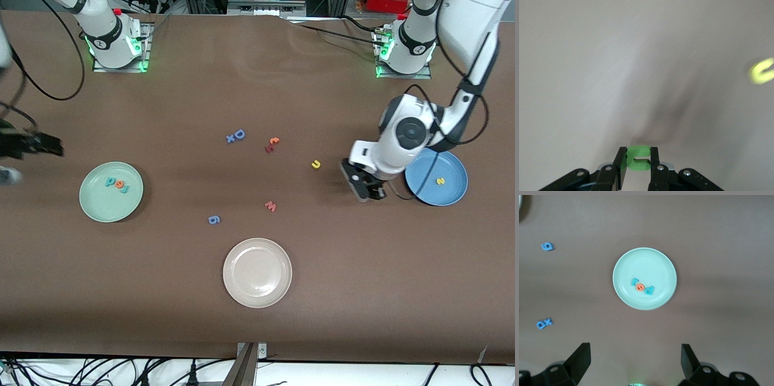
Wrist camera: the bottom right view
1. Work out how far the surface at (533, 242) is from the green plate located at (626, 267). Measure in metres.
0.315 metres.
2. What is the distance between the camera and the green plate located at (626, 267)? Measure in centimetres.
48.8 centimetres.
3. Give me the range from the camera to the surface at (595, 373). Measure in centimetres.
64.6 centimetres.
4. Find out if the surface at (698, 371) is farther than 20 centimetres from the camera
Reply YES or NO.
NO.
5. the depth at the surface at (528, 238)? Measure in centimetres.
49.3 centimetres.
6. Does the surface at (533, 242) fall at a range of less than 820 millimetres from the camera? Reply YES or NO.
YES.
